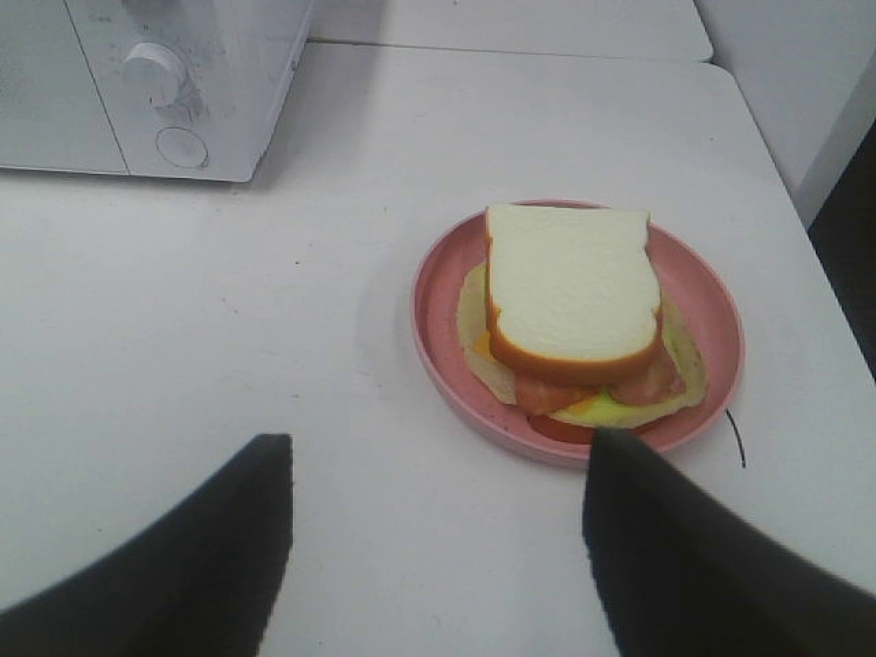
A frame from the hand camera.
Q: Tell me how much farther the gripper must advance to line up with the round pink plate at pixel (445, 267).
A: Around 0.333 metres.
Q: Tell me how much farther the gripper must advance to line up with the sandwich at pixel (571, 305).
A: Around 0.269 metres.
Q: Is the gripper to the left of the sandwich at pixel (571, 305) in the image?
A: Yes.
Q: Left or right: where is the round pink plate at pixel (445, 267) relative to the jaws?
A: Right.
